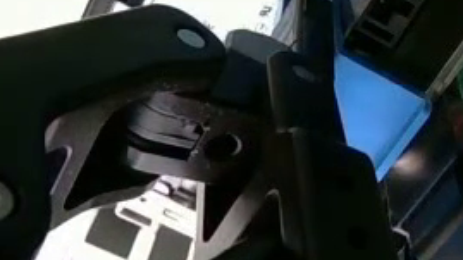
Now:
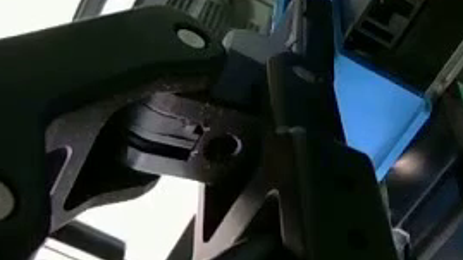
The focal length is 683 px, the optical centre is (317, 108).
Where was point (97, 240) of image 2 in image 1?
hidden
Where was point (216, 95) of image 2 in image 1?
on the gripper
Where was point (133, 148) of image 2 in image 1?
on the gripper
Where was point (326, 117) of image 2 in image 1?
on the gripper
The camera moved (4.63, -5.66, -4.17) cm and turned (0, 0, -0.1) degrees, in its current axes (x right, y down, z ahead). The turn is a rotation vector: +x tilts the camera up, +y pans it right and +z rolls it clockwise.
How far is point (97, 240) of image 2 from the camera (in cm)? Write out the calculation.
Match in image 1: hidden, so can't triangulate
Depth by eye ~ 40.1 cm
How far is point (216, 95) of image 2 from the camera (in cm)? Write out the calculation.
Match in image 1: it moves with the camera, so can't triangulate
Depth by eye ~ 10.9 cm
